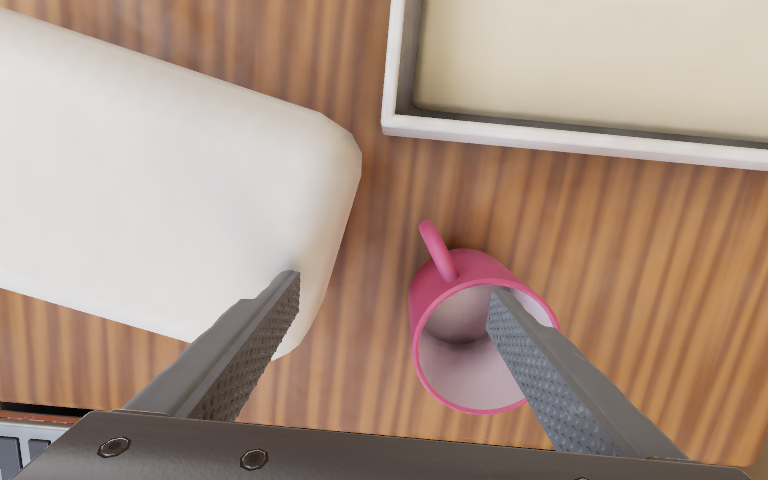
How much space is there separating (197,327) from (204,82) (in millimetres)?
135

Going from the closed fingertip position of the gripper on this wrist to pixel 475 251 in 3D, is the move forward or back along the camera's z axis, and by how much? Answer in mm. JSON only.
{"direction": "forward", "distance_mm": 93}

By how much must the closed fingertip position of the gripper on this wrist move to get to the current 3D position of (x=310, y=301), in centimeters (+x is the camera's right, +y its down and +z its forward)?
(-5.0, 0.3, 1.8)

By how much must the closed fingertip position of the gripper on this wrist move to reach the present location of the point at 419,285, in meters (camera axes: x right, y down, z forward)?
(0.021, 0.000, 0.072)

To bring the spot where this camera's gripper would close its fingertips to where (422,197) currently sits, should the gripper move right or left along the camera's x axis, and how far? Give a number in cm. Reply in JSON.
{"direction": "right", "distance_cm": 2.6}

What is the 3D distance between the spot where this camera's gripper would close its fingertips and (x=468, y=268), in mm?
68

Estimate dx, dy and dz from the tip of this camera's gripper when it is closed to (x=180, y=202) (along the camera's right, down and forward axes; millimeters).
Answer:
(-113, -54, -10)

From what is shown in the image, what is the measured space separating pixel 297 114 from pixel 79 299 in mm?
163

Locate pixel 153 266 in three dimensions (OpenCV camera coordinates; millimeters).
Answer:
(-126, 15, 203)

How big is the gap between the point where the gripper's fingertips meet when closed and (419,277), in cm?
9.0

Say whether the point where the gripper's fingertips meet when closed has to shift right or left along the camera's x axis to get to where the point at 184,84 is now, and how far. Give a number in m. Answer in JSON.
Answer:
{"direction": "left", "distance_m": 0.109}

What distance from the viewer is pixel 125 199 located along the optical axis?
0.640ft

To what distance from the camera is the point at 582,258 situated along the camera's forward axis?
0.312 metres

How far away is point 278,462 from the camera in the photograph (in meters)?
0.064

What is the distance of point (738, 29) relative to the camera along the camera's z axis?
25.7 cm

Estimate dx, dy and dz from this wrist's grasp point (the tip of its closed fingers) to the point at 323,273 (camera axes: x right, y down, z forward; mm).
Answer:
(-43, -13, 22)

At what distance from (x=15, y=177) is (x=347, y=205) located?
6.85 inches

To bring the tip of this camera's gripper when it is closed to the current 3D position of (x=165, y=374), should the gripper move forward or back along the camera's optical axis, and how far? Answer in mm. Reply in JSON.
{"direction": "back", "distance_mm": 104}

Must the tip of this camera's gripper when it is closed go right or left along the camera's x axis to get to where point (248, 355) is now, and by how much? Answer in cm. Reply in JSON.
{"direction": "left", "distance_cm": 5.2}

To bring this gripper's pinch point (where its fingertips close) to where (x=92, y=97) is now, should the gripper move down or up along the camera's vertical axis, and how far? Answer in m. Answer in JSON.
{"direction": "up", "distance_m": 0.105}
